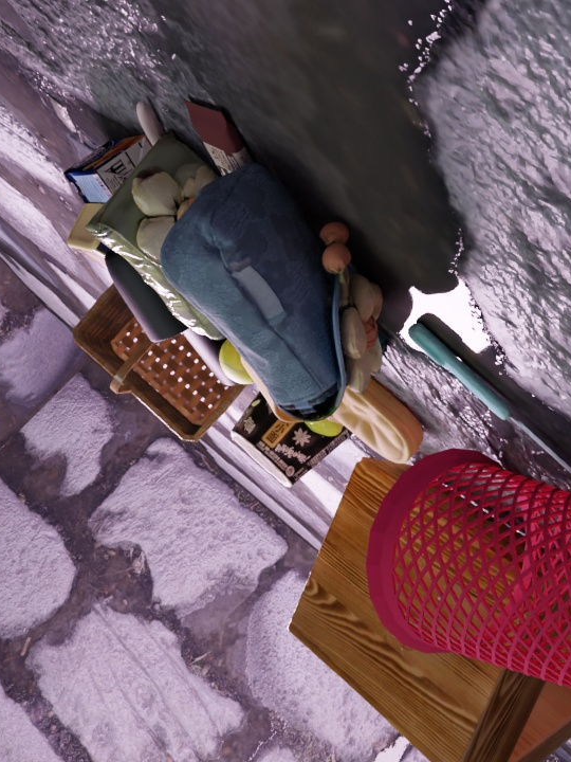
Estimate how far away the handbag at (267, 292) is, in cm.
73.2
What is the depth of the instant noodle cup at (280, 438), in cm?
122.7
